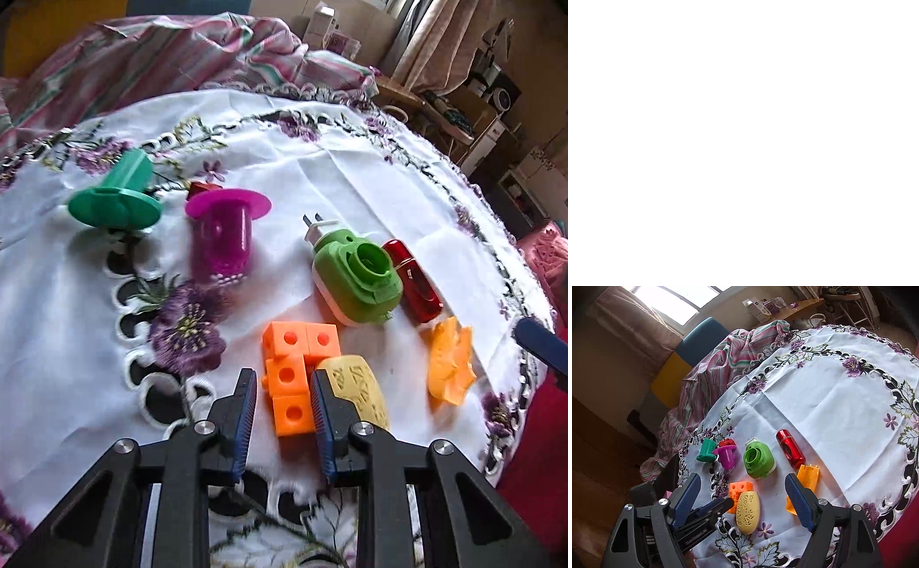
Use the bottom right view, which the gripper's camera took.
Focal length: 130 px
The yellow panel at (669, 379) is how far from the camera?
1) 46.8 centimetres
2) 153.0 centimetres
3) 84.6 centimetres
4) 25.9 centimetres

3

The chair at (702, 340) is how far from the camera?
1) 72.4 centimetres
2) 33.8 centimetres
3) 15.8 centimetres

1

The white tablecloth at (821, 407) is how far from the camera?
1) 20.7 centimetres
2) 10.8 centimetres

1

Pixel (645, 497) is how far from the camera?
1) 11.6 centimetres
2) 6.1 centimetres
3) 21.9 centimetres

1

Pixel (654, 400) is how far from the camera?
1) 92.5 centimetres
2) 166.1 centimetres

1

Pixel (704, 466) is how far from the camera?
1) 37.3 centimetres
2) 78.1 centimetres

1

